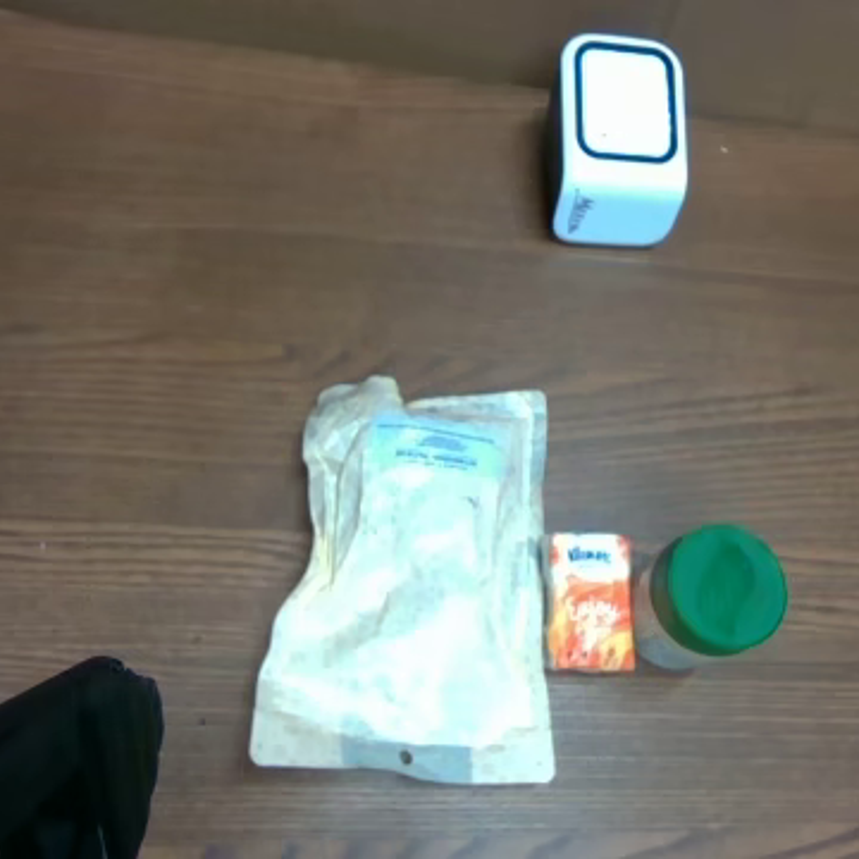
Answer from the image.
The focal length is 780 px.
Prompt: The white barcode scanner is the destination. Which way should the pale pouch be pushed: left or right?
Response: right

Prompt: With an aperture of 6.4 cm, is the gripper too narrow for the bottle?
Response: yes

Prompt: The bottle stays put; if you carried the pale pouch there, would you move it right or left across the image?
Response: right

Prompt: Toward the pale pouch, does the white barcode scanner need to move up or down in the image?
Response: down

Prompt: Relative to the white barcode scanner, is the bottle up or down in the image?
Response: down

